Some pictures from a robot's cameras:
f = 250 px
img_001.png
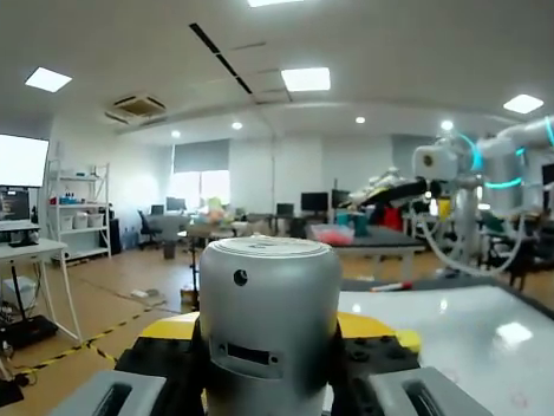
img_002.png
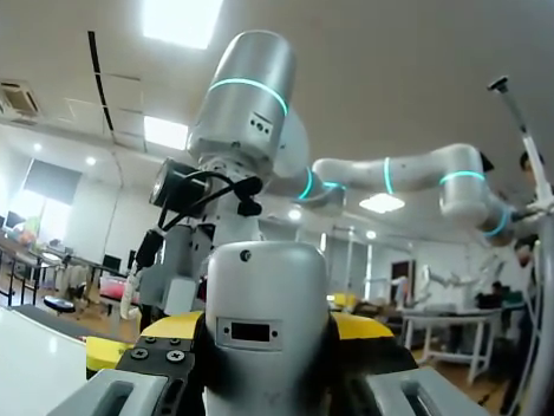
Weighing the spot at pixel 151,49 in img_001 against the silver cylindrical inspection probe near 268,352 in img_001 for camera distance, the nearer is the silver cylindrical inspection probe near 268,352 in img_001.
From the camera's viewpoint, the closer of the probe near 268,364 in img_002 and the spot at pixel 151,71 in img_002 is the probe near 268,364 in img_002.
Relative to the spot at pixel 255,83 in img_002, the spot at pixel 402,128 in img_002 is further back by 2.1 metres.
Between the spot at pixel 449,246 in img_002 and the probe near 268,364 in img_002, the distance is 5.6 metres.
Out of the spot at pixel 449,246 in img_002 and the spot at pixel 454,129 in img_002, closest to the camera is the spot at pixel 454,129 in img_002.
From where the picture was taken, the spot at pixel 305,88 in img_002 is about 2.1 metres away.
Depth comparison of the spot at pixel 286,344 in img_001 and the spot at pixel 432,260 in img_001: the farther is the spot at pixel 432,260 in img_001.
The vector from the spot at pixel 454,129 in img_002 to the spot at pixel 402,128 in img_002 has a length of 0.6 metres.
